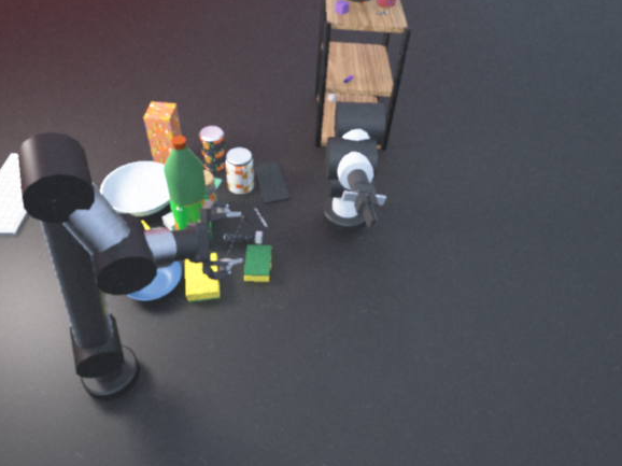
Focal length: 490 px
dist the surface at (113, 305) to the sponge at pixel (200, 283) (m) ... 0.20
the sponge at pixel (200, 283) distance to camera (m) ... 1.14
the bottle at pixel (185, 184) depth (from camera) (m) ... 1.08
